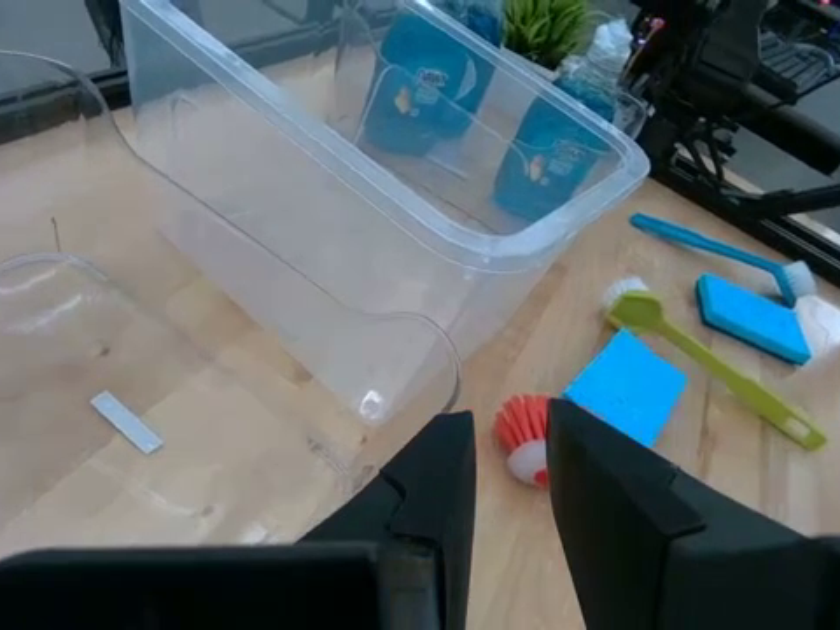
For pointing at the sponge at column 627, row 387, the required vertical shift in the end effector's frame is down.
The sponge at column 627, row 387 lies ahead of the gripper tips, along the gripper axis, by 25.0 cm.
